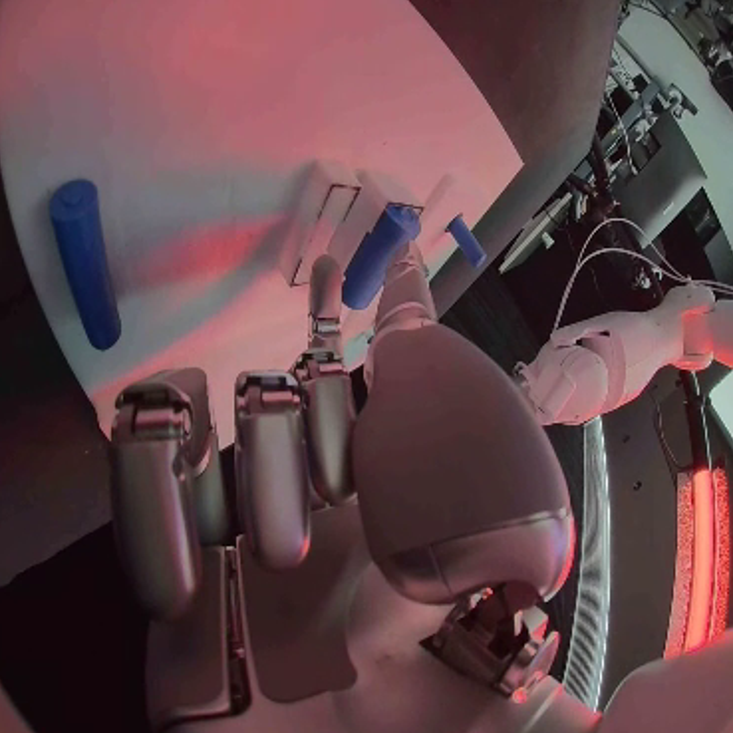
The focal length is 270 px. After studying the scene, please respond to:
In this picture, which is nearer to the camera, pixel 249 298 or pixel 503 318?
pixel 249 298

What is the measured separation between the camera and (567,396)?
27.2 cm

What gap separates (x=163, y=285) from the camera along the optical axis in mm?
92

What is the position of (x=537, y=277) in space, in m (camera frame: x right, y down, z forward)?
(1.572, -0.639, 2.089)

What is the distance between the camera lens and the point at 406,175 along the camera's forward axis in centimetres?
14.2

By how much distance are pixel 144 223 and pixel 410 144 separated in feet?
0.42

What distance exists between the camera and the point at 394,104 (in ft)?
0.31

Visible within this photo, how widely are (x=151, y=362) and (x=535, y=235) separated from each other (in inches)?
82.51

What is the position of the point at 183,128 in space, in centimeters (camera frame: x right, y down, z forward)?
(-5.5, -5.5, 5.5)

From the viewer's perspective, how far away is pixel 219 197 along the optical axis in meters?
0.08

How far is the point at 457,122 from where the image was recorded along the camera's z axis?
0.419ft

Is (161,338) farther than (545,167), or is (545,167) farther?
(545,167)

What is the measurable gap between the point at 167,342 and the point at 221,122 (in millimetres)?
96

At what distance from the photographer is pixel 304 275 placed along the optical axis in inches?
5.42

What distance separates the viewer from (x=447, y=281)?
0.47m

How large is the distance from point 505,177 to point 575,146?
0.27 metres

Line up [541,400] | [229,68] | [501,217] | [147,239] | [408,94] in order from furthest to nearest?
[501,217], [541,400], [408,94], [147,239], [229,68]

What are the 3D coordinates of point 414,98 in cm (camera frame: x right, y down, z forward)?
(2.2, -10.0, 9.8)

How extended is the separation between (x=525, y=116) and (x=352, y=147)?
183 mm

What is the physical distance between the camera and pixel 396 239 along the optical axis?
0.434 feet

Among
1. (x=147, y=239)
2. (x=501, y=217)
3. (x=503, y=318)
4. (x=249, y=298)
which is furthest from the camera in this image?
(x=503, y=318)

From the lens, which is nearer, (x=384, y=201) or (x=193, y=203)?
(x=193, y=203)

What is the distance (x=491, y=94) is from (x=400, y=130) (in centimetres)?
7.8
